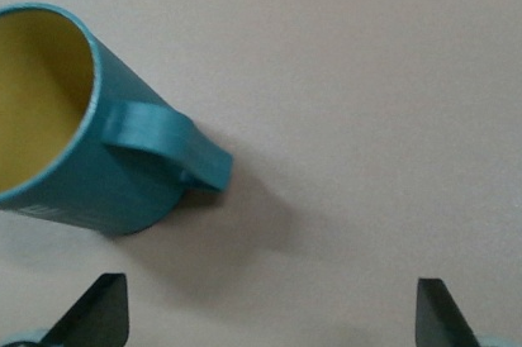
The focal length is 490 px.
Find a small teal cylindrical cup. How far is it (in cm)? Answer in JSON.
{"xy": [31, 120], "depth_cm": 23.4}
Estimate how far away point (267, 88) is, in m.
0.269
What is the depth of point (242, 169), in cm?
25.4
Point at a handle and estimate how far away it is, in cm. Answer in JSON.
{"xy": [150, 127], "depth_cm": 17.8}
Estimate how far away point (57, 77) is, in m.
0.232
